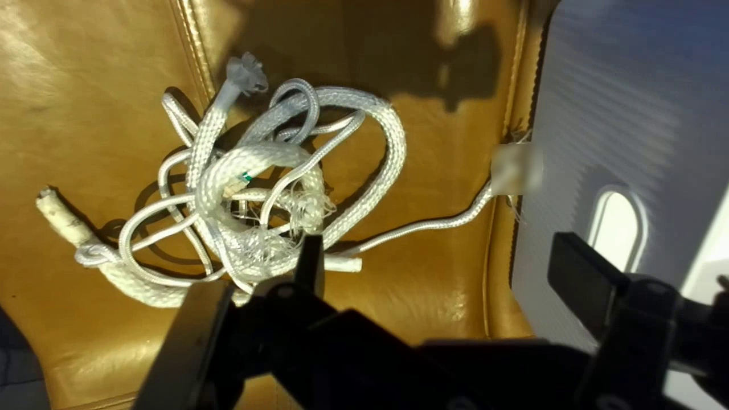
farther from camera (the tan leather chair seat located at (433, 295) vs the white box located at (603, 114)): The tan leather chair seat.
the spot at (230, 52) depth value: 28 cm.
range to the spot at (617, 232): 23 cm.
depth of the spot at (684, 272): 19 cm.
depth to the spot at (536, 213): 32 cm.
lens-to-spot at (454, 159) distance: 33 cm.
